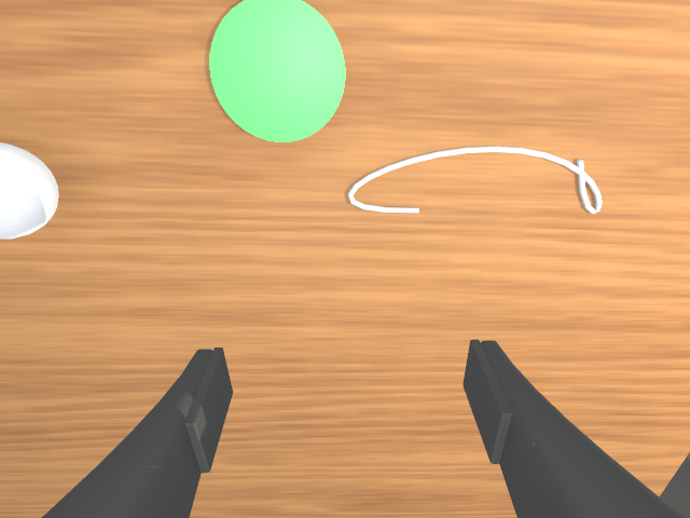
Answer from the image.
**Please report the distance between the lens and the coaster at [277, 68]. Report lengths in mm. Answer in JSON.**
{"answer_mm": 276}

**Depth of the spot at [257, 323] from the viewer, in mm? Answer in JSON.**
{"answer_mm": 382}

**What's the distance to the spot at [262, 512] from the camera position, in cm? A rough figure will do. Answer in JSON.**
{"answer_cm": 53}

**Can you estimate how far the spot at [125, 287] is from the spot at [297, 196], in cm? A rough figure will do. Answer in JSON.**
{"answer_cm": 18}

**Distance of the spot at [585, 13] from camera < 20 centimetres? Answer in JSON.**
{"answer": false}

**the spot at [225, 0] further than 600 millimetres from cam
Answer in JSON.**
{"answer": false}

